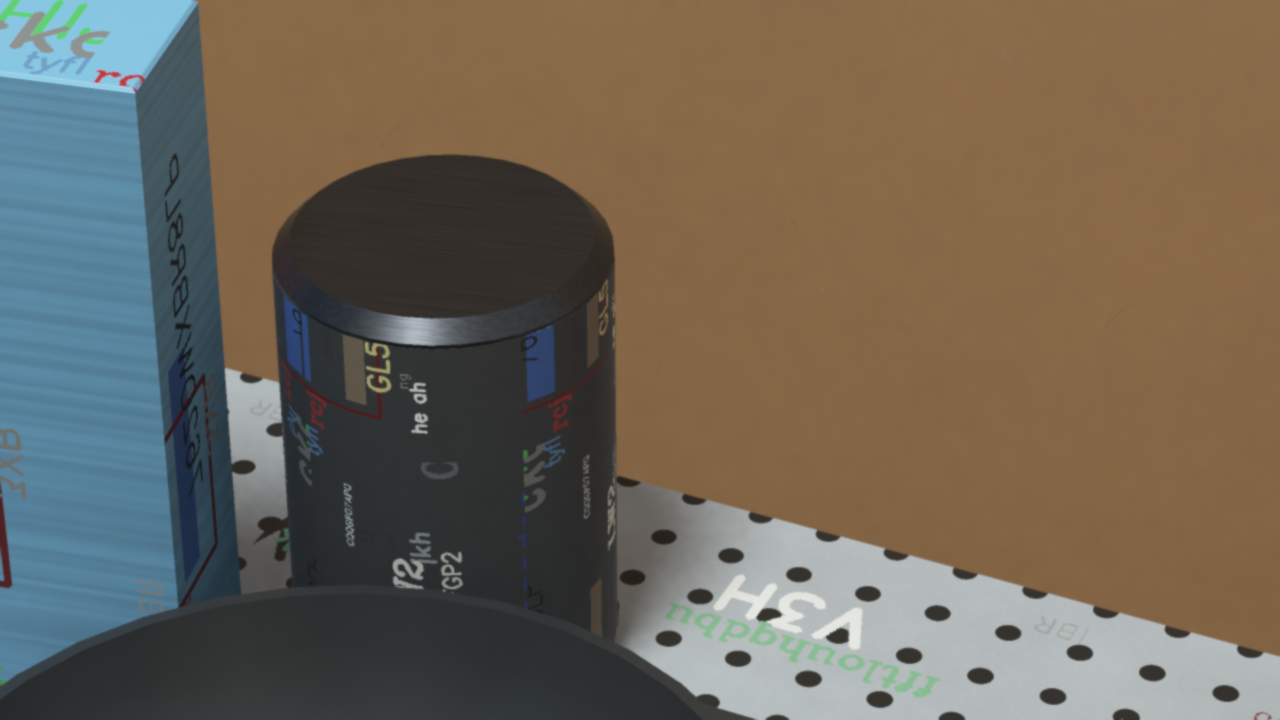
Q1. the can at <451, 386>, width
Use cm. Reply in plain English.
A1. Around 7.3 centimetres across.

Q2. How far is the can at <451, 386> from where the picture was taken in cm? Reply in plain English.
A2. Close to 86.8 centimetres.

